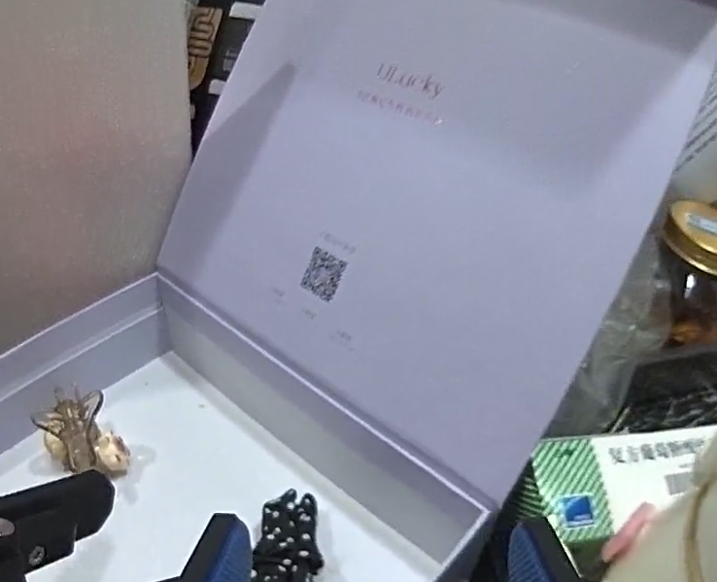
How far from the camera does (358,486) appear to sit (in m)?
0.260

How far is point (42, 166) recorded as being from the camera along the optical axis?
26.2 cm

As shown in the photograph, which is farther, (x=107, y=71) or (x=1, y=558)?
(x=107, y=71)

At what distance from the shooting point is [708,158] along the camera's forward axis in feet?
1.007

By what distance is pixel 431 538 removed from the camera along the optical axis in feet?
0.781

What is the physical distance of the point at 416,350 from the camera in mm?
227

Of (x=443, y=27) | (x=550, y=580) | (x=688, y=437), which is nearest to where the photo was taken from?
(x=550, y=580)

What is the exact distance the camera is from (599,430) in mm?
213

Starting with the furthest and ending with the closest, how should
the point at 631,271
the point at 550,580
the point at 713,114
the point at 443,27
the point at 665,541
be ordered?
1. the point at 713,114
2. the point at 443,27
3. the point at 631,271
4. the point at 665,541
5. the point at 550,580

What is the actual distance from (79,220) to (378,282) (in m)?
0.164

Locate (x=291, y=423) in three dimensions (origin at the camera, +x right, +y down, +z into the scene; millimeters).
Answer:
(-32, 63, 280)

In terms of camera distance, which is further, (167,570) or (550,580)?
(167,570)

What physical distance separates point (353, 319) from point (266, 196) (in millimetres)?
77

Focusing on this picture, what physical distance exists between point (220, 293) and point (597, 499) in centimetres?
19.7

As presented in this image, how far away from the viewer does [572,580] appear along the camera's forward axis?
88mm

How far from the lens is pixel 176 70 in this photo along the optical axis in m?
0.270

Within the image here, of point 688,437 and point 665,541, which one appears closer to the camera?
point 665,541

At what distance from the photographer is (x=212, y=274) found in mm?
295

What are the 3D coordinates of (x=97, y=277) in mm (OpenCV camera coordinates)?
(-144, -10, 309)

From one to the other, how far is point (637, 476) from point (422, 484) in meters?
0.085

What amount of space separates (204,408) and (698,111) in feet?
0.896

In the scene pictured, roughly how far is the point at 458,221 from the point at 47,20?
0.661 ft

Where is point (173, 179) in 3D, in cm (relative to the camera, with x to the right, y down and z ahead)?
(-9.8, -6.1, 30.6)
